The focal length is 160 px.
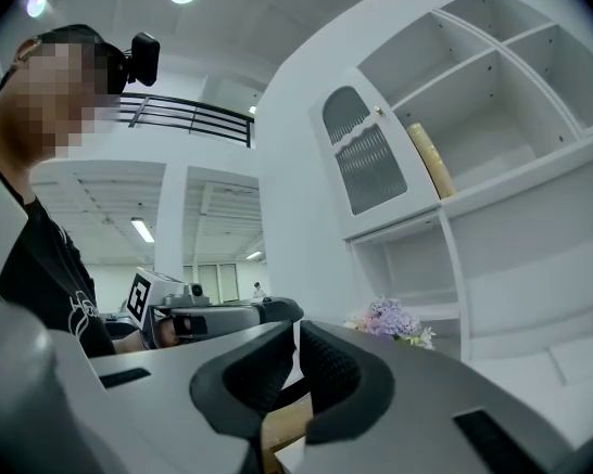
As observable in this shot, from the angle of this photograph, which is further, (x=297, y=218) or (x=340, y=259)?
(x=297, y=218)

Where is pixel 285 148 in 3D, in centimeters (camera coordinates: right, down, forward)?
(-10.9, -86.0, 146.6)

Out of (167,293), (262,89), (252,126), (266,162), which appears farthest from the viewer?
(262,89)

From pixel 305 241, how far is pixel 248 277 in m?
4.35

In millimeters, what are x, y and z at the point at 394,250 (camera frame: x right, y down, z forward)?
(405, 53, 617)

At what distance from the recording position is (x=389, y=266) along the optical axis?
629 millimetres

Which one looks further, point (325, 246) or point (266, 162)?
point (266, 162)

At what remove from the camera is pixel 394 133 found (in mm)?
384

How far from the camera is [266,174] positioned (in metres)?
1.80

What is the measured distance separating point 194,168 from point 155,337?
190.6 centimetres

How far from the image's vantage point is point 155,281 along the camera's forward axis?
0.15 metres

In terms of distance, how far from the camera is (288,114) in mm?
1420

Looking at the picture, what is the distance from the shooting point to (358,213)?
1.630ft

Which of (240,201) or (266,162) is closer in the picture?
(266,162)

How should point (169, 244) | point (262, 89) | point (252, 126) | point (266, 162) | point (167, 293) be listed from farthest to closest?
point (262, 89) > point (252, 126) > point (266, 162) > point (169, 244) > point (167, 293)

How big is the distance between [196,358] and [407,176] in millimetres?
500

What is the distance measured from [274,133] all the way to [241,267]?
4266 mm

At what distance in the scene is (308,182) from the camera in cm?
116.6

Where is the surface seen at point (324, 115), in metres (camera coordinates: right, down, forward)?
(0.123, -0.539, 0.625)

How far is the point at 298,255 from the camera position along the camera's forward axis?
127.4 centimetres

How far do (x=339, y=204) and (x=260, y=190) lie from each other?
1.58 m

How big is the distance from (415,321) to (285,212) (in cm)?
128.5

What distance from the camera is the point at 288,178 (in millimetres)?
1402
